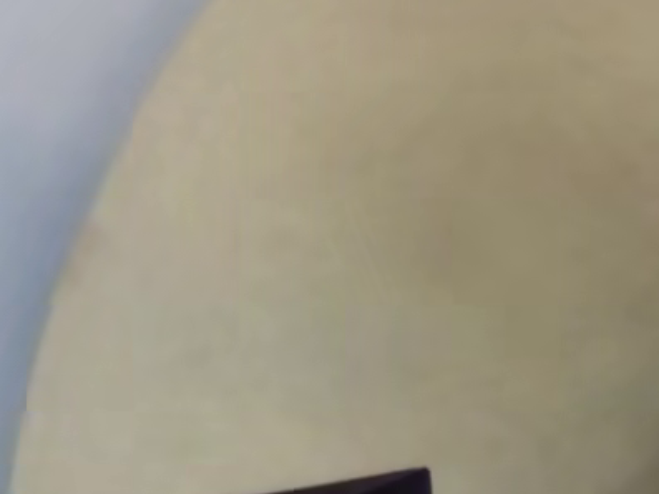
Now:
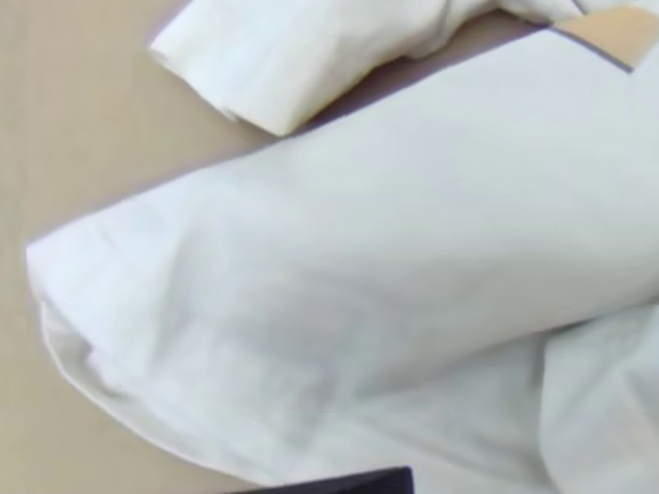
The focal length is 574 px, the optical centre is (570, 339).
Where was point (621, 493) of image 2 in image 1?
out of view
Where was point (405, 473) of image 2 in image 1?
on the gripper
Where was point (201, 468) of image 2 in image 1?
out of view
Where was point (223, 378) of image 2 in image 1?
out of view
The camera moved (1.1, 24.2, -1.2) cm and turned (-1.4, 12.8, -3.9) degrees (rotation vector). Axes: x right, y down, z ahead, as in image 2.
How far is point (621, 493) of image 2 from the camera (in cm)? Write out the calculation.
In image 1: out of view, so can't triangulate
Estimated depth ≈ 14.0 cm
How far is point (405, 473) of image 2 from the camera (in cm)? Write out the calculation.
In image 1: it moves with the camera, so can't triangulate
Estimated depth ≈ 10.8 cm
